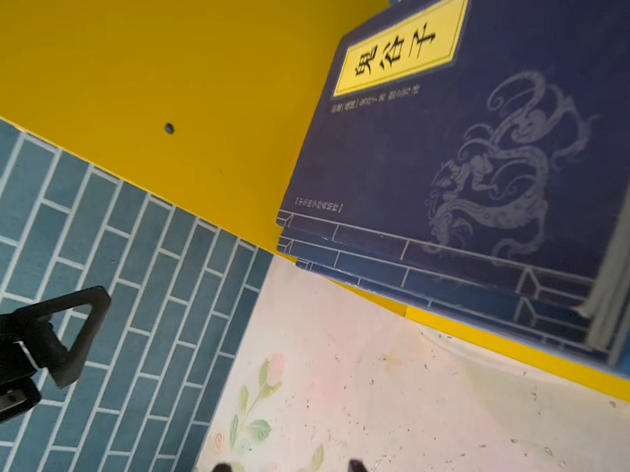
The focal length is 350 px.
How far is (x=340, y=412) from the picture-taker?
1.214 ft

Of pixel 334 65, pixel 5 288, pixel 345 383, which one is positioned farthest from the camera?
pixel 5 288

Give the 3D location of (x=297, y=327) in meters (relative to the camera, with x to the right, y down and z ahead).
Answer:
(-0.025, 0.118, 0.474)

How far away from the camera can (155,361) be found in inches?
20.97

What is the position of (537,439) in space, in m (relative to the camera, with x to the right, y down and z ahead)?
(0.153, 0.133, 0.251)

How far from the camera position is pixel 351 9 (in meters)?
0.27

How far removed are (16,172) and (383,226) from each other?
47.6 centimetres

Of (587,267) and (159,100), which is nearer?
(587,267)

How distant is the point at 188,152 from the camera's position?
0.21m

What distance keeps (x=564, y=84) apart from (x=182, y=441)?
65.8cm

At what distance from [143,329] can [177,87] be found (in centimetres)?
42.6

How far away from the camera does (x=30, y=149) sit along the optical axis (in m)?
0.42

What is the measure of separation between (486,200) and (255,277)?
1.714 feet

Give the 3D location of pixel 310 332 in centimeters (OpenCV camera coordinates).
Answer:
(-0.8, 11.9, 45.3)

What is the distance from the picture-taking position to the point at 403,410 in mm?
325

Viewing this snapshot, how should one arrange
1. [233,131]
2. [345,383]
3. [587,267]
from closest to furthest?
[587,267] < [233,131] < [345,383]

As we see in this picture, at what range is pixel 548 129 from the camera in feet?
0.45

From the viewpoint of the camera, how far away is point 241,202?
0.24 meters

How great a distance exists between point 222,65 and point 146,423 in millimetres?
539

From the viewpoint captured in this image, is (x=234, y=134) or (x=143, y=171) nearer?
(x=143, y=171)

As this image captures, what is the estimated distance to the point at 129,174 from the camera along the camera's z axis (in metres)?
0.19

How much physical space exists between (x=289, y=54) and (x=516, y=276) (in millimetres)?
191
